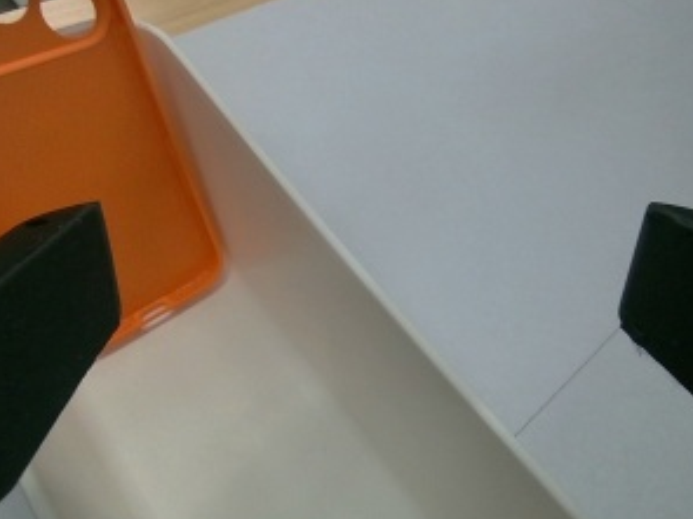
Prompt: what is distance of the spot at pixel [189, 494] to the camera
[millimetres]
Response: 189 millimetres.

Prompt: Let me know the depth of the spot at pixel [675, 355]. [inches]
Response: 3.1 inches.

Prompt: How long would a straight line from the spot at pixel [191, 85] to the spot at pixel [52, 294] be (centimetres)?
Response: 12.5 centimetres.

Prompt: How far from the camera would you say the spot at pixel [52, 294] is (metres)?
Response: 0.071 metres.

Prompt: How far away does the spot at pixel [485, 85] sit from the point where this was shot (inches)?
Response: 13.3 inches.

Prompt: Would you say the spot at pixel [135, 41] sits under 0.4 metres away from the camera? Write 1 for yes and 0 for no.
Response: 1

